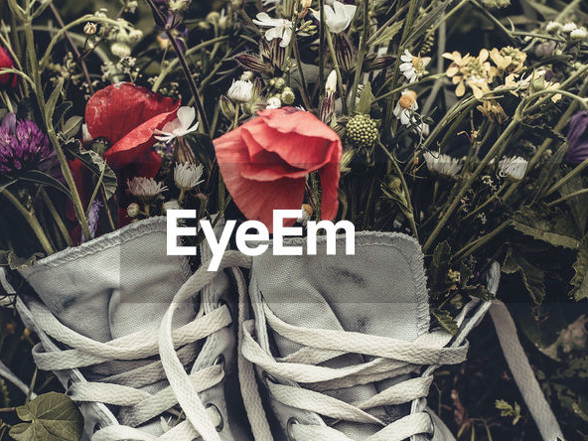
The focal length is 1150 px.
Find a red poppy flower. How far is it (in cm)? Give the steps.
Position in the image: (280, 163)
Opposite edges: (219, 168), (340, 156)
Size in pixels = √((340 − 219)² + (168 − 156)²) = 122 px
Physical size ≈ 4.7 cm
Distance = focal length × physical size / size in pixels = 1150 × 4.7 / 122 = 44.3 cm
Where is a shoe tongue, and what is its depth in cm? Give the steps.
Position in the image: (349, 288)
Opposite edges: (258, 290), (426, 286)
Size in pixels = √((426 − 258)² + (290 − 286)²) = 168 px
Physical size ≈ 7.5 cm
Distance = focal length × physical size / size in pixels = 1150 × 7.5 / 168 = 51.3 cm
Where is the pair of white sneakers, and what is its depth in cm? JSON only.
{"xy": [279, 412], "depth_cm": 53.4}
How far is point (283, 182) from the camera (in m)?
0.455
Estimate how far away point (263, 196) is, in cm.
45.6
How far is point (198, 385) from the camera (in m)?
0.518
